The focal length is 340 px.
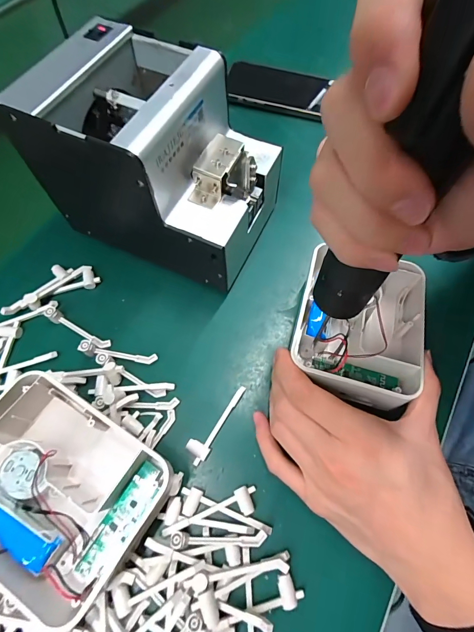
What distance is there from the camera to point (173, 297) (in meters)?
0.335

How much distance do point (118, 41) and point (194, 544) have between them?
1.253 ft

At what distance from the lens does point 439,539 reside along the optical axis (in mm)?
209

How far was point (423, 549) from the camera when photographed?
212 millimetres

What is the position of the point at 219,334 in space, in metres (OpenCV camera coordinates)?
(-0.016, 0.017, 0.319)

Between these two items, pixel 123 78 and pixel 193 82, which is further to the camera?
pixel 123 78

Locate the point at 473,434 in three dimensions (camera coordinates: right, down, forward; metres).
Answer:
(0.288, 0.143, 0.409)

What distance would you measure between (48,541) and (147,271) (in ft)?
0.737

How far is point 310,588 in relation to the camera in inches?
9.45

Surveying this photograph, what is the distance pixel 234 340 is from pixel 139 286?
110mm

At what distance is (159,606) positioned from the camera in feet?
0.769

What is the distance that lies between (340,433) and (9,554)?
0.212 m

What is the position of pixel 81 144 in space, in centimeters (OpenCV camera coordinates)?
(-10.5, -11.6, 22.9)

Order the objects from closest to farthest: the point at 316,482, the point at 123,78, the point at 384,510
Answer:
the point at 384,510 → the point at 316,482 → the point at 123,78

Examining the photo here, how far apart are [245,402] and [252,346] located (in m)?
0.052

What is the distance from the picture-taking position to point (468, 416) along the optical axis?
16.83 inches

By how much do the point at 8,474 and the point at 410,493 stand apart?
0.821ft

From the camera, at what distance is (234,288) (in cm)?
33.3

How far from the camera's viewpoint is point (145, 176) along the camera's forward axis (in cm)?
22.8

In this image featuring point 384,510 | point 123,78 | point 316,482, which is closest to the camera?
point 384,510

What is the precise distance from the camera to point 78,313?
0.327m

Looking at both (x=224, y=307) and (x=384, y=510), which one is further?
(x=224, y=307)
